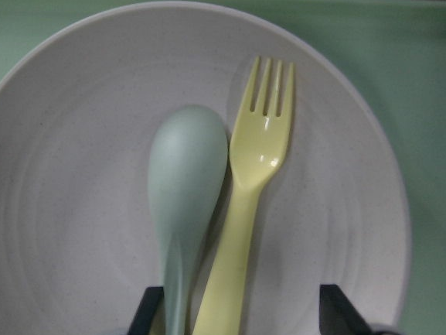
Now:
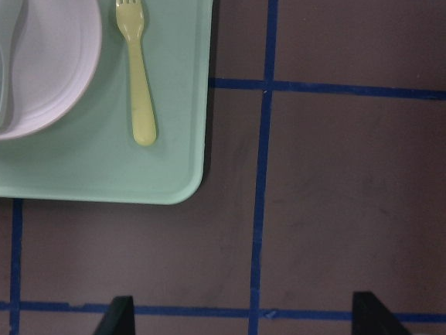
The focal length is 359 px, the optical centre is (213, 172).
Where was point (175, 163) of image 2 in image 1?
out of view
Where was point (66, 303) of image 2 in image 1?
out of view
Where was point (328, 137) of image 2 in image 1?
out of view
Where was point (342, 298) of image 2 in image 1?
out of view
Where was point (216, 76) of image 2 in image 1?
out of view
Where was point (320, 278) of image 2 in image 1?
out of view
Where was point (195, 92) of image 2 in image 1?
out of view
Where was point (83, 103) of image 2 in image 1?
out of view
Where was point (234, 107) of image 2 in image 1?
out of view
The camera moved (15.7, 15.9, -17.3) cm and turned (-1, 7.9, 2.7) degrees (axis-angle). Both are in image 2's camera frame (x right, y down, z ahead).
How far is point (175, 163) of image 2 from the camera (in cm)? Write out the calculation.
Match in image 1: out of view, so can't triangulate
Estimated depth ≈ 36.2 cm
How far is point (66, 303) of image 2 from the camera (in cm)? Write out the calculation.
Match in image 1: out of view, so can't triangulate
Estimated depth ≈ 37.0 cm
